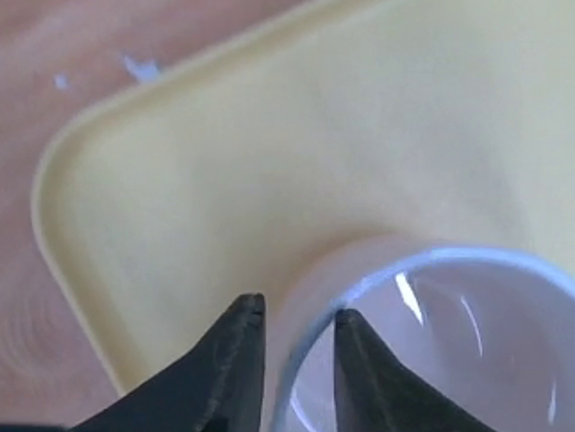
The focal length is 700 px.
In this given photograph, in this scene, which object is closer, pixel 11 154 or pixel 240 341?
pixel 240 341

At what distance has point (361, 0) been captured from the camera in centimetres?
23.6

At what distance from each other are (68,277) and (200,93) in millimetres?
74

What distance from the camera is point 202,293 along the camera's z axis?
23.3cm

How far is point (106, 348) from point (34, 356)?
0.025 metres

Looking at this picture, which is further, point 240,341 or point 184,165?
point 184,165

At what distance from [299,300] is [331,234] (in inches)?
1.07

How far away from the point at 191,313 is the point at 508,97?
0.429ft

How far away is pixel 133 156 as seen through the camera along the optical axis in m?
0.231

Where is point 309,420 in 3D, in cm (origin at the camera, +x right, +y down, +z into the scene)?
(0.7, 6.6, 22.5)

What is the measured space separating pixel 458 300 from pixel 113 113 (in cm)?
12.8

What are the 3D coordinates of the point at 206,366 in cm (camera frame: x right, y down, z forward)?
(-1.2, 2.2, 10.3)

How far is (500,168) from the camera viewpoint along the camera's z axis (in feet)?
0.789

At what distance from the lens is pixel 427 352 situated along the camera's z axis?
234 millimetres

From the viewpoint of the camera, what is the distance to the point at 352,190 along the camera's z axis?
0.777ft

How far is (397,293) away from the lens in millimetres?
230

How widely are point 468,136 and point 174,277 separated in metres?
0.111

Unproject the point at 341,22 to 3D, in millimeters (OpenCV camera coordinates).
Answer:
(18, -65, 235)

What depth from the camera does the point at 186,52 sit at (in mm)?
233

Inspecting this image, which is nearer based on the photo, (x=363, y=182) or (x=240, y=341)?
(x=240, y=341)

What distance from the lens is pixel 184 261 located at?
23.3cm
